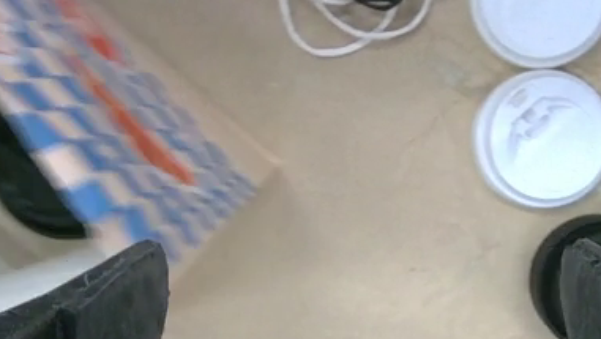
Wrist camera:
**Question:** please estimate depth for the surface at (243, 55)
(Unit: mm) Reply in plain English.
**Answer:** The range from the camera to the surface at (243, 55) is 464 mm.

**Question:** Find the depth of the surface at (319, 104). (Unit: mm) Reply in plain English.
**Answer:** From the lens, the surface at (319, 104) is about 458 mm away.

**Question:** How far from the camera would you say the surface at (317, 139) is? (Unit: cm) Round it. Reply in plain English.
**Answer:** Along the camera's viewing axis, the surface at (317, 139) is 46 cm out.

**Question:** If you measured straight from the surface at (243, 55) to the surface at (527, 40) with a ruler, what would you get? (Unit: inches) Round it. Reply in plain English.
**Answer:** The distance from the surface at (243, 55) to the surface at (527, 40) is 7 in.

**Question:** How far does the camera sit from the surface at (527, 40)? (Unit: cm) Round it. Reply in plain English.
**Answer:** The camera is separated from the surface at (527, 40) by 42 cm.

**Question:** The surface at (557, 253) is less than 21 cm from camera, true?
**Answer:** no

